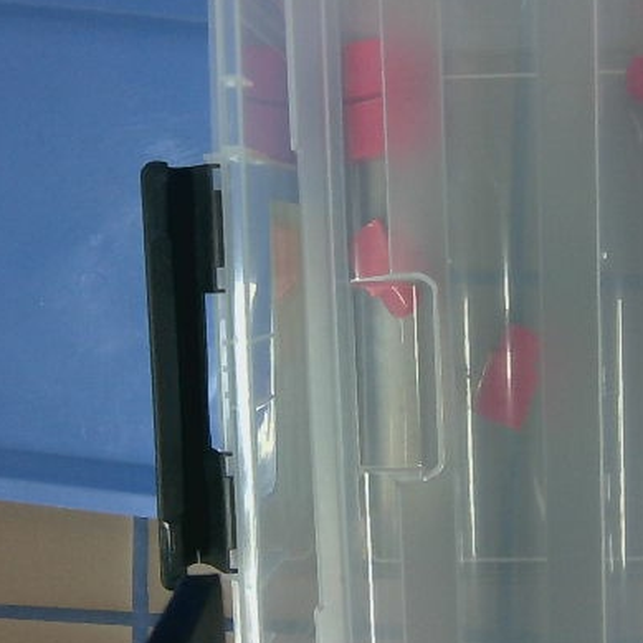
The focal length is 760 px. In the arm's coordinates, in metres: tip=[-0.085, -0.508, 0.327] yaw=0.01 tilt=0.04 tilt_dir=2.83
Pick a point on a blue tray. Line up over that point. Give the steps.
Blue tray: pixel (37, 73)
Spot straight below the gripper: (432, 354)
Offset right in the picture ≈ -0.244 m
Offset up in the picture ≈ 0.179 m
Picture right, in the arm's axes = (cos(yaw), sin(yaw)) = (cos(0.01), sin(0.01)) = (1.000, 0.010)
Picture up, in the arm's axes = (-sin(yaw), cos(yaw)) = (-0.010, 1.000)
Move = offset right × picture right + offset up × picture up = -0.244 × (1.000, 0.010) + 0.179 × (-0.010, 1.000) = (-0.246, 0.177) m
New position = tip + move = (-0.085, -0.508) + (-0.246, 0.177) = (-0.331, -0.331) m
Distance to move = √((-0.246)² + 0.177²) = 0.303 m
Already lined up (within 0.02 m)? 0.303 ≥ 0.02, so no
